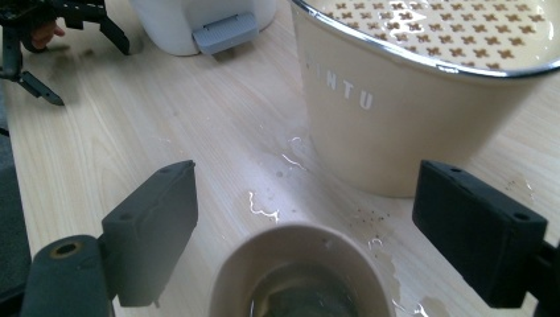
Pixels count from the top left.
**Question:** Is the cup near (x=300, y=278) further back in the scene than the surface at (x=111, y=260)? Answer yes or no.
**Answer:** Yes.

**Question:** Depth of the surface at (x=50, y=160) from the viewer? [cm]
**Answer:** About 26.9 centimeters.

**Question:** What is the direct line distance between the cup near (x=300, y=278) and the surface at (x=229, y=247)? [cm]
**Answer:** About 6.6 centimeters.

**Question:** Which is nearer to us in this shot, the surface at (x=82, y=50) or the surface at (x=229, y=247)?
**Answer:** The surface at (x=229, y=247).

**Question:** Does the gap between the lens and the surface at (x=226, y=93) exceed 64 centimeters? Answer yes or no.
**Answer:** No.

